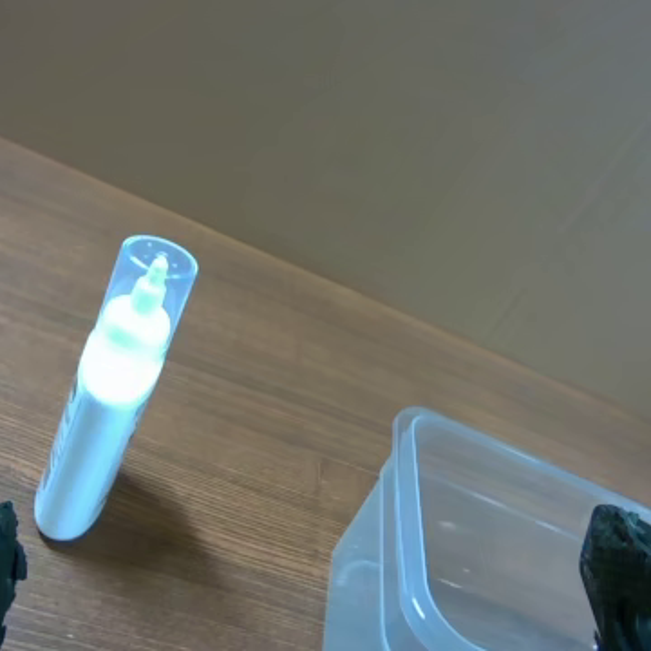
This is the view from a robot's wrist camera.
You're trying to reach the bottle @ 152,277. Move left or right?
left

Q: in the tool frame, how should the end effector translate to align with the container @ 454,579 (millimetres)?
right 85, down 203

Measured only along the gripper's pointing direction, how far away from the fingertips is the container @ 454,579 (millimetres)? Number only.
165

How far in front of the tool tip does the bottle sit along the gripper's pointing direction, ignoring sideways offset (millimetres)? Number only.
136

